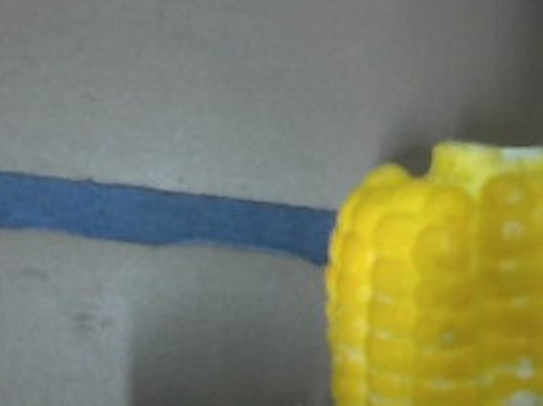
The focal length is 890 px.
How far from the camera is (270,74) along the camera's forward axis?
15.8 centimetres

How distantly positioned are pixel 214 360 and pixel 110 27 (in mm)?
62

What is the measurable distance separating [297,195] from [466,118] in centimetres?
3.3

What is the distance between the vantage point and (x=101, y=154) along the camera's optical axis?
0.532 feet

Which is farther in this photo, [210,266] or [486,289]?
[210,266]

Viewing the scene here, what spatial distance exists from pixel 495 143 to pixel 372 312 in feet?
0.166

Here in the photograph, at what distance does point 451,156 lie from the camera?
127 millimetres

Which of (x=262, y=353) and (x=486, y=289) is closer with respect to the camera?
(x=486, y=289)

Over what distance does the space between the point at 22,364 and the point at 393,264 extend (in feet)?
0.266

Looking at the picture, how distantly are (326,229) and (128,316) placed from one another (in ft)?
0.127

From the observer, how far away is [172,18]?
15.8 centimetres

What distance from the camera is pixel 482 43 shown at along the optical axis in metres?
0.153

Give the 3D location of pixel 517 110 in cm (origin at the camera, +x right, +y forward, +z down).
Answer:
(4.3, 15.4, -1.6)

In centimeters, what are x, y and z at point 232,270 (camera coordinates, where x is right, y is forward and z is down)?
(-0.7, 16.2, 1.2)

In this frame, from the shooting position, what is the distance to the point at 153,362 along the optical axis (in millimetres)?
165

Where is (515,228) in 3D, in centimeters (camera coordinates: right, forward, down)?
(3.1, 11.2, 0.3)

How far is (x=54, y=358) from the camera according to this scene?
16.6 cm

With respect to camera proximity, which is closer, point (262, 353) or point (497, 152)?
point (497, 152)

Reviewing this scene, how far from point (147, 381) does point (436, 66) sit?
77 mm

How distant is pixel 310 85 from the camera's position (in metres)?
0.157

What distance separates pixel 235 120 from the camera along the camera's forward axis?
0.159 m
